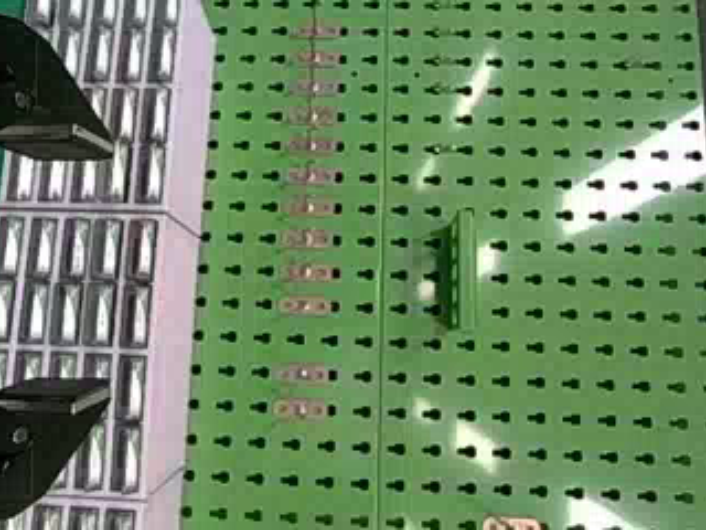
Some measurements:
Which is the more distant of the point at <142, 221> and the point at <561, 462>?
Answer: It's the point at <561, 462>.
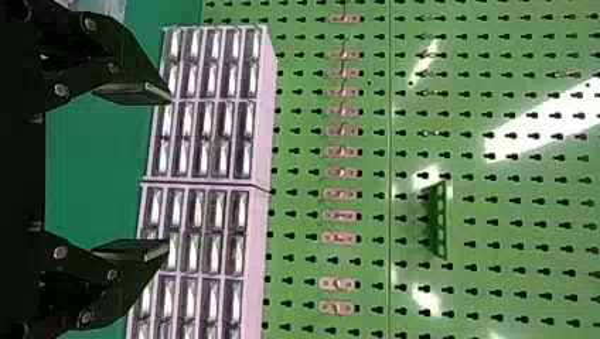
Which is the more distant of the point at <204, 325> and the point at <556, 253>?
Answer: It's the point at <556, 253>.
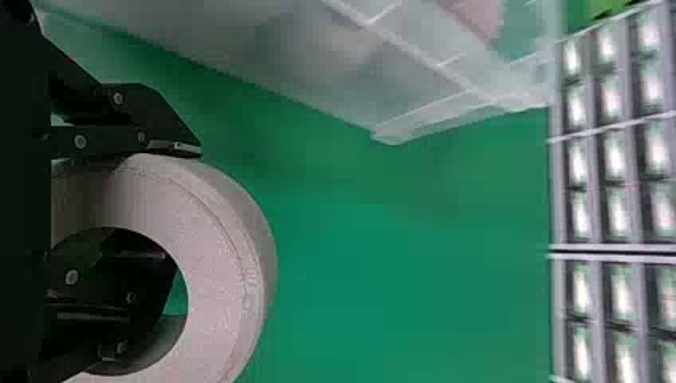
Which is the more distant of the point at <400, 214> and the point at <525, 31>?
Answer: It's the point at <400, 214>.
